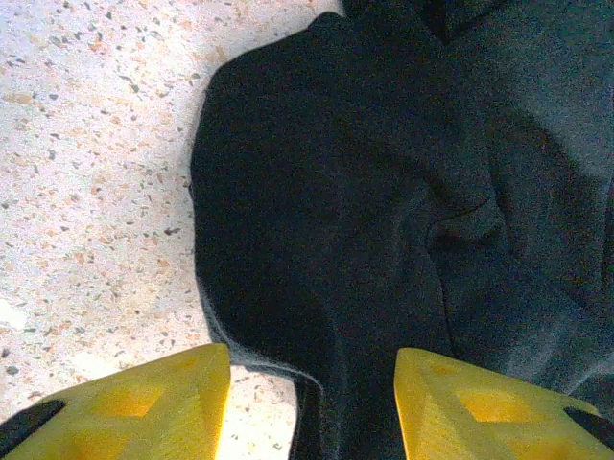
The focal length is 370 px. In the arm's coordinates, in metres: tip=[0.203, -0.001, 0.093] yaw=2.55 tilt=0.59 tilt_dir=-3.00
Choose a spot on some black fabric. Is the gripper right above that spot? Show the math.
Black fabric: pixel (401, 181)
Where the gripper would land: (230, 289)
Error right in the image ≈ 0.080 m
Error up in the image ≈ 0.050 m
Image right, in the arm's axes = (cos(yaw), sin(yaw)) = (cos(2.55), sin(2.55)) = (-0.830, 0.558)
Image up, in the arm's axes = (-sin(yaw), cos(yaw)) = (-0.558, -0.830)
Move = error right × image right + error up × image up = 0.080 × (-0.830, 0.558) + 0.050 × (-0.558, -0.830) = (-0.094, 0.003) m
Target = tip + move = (0.203, -0.001) + (-0.094, 0.003) = (0.109, 0.002) m
Length of the move = √((-0.094)² + 0.003²) = 0.094 m
Lined up (within 0.02 m)? 0.094 ≥ 0.02, so no
